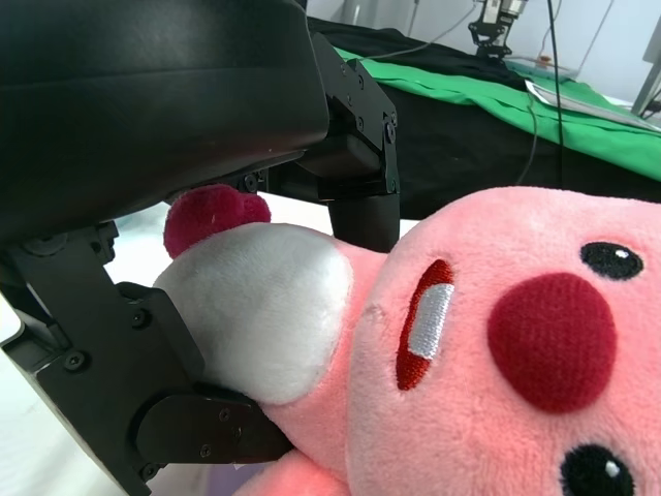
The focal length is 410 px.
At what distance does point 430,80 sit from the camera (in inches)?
28.16

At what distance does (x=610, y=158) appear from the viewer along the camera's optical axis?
71.5cm

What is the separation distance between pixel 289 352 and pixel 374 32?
3.362ft

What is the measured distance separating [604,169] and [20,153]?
0.87 meters

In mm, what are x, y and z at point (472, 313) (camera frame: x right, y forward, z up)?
(28, 83, -13)

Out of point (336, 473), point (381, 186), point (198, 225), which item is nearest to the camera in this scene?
point (336, 473)

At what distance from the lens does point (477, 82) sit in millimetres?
823

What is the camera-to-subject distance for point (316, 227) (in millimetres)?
423

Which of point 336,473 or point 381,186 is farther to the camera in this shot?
point 381,186

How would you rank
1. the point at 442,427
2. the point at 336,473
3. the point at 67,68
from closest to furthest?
the point at 67,68 < the point at 442,427 < the point at 336,473

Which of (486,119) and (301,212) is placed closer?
(301,212)

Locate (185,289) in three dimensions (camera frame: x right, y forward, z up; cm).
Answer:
(-4.2, 11.3, -1.2)

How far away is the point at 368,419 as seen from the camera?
0.285 feet

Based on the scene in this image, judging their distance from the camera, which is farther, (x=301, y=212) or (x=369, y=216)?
(x=301, y=212)

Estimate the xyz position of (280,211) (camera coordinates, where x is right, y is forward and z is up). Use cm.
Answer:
(-5.9, 43.6, 3.9)

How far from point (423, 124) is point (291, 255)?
655mm

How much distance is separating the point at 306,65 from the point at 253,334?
65mm

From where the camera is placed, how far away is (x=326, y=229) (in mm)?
425

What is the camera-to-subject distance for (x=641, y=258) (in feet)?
0.25

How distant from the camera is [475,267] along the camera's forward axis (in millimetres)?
88

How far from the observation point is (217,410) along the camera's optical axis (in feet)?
0.32

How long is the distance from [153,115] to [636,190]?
90.2 centimetres

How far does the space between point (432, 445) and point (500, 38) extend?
4.151ft
